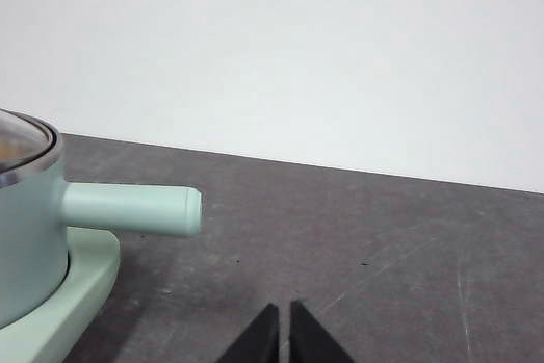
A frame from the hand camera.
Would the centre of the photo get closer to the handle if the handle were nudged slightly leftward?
no
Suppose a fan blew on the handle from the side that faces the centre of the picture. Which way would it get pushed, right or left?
left
